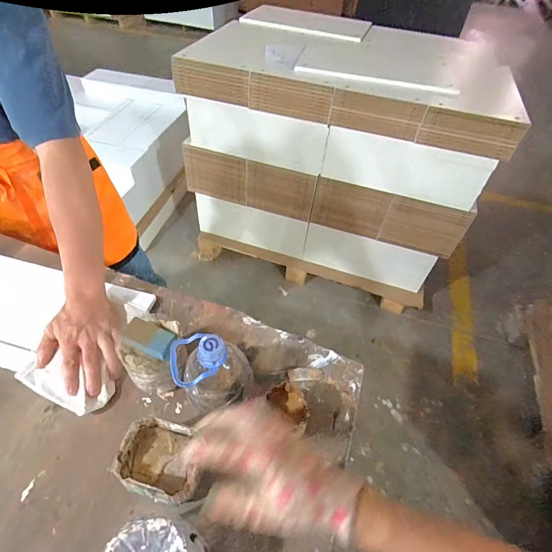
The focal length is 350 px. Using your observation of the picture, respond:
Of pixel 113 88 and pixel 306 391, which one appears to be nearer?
pixel 306 391

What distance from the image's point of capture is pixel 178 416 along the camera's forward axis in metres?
0.52

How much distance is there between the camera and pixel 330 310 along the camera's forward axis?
1.64 m

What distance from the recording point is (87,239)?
553 mm

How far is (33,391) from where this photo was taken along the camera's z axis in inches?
20.37

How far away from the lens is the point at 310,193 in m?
1.47

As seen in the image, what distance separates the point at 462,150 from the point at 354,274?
0.73 meters

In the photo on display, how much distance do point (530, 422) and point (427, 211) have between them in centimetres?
97.1

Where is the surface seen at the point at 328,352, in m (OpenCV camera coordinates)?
(0.088, 0.128, 0.590)

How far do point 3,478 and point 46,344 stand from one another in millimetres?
179

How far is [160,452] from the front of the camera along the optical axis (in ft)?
1.47

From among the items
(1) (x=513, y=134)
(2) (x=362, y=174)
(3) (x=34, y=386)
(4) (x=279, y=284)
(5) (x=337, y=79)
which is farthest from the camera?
(4) (x=279, y=284)

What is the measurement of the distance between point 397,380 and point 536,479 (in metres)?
0.57

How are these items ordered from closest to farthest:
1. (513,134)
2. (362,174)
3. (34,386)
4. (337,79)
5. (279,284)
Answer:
(34,386)
(513,134)
(337,79)
(362,174)
(279,284)

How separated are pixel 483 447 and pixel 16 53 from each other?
1.86m

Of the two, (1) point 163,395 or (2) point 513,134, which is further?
(2) point 513,134

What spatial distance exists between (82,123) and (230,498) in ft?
7.92

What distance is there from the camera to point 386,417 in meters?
1.41

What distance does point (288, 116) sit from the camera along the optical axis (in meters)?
1.29

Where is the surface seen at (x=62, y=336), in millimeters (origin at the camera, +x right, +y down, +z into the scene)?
(-329, 93, 545)

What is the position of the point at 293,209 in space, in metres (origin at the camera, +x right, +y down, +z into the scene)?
(0.079, -0.298, 1.564)

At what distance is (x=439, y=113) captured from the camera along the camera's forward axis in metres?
1.08
